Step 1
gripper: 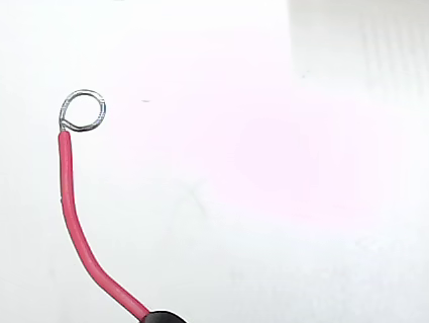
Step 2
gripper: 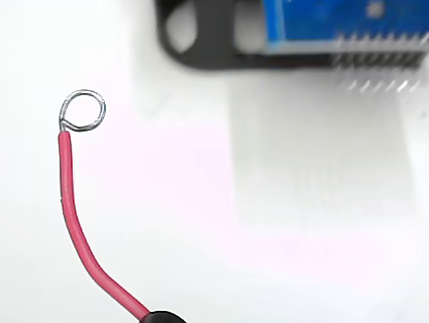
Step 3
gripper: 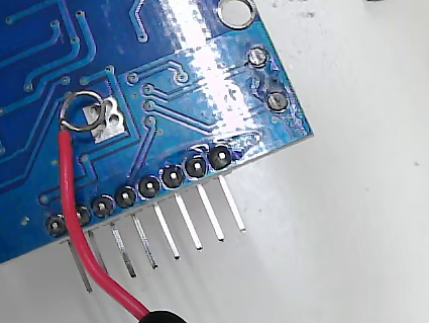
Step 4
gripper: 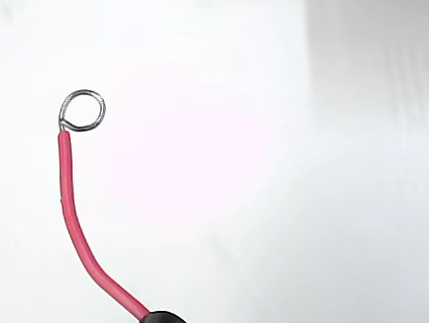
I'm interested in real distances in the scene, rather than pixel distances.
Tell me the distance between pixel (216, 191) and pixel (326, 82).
59 millimeters.
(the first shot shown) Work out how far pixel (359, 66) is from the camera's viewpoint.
212 millimeters.
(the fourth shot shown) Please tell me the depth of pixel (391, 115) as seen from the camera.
252 millimeters.
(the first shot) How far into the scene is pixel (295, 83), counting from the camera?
209 millimeters.
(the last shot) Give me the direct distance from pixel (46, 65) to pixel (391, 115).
143 millimeters.
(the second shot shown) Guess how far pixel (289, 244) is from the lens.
312 millimeters.
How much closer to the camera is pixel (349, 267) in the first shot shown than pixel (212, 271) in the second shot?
119 millimeters.
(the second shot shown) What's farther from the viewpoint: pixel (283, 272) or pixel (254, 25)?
Pixel (254, 25).
